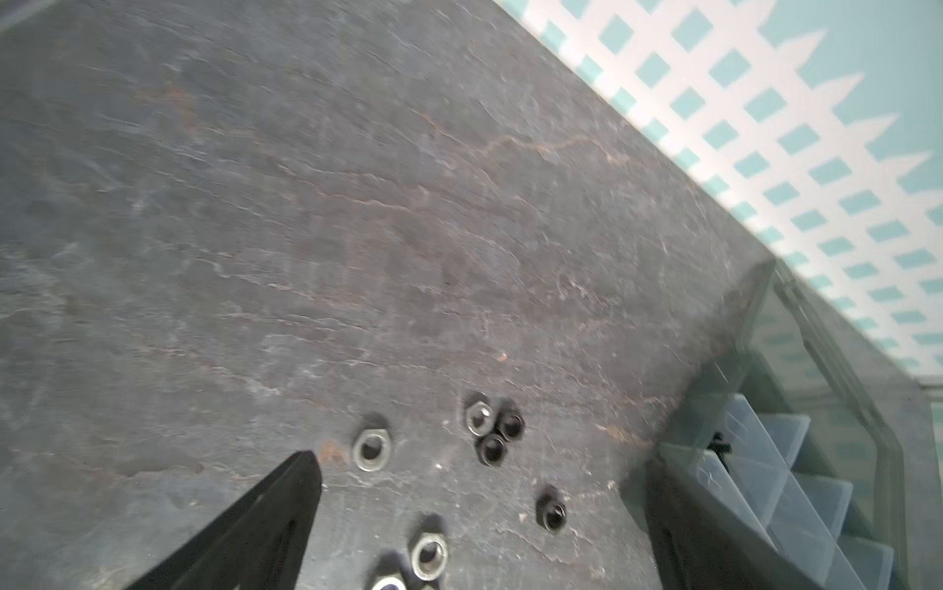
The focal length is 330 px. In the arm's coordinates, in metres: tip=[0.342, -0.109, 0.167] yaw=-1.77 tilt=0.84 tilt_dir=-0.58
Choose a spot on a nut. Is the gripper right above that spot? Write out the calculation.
Nut: pixel (371, 451)
Spot straight below the gripper: (390, 426)
Offset right in the picture ≈ -0.011 m
Offset up in the picture ≈ -0.015 m
Picture right, in the arm's axes = (cos(yaw), sin(yaw)) = (cos(-1.77), sin(-1.77)) = (-0.198, -0.980)
Picture up, in the arm's axes = (-sin(yaw), cos(yaw)) = (0.980, -0.198)
Move = offset right * picture right + offset up * picture up = -0.011 * (-0.198, -0.980) + (-0.015) * (0.980, -0.198) = (-0.013, 0.014) m
Target = tip + move = (0.342, -0.109) + (-0.013, 0.014) = (0.329, -0.095) m
Distance to move = sqrt((-0.013)^2 + 0.014^2) = 0.019 m
Lined up (within 0.02 m)? 0.019 < 0.02, so yes
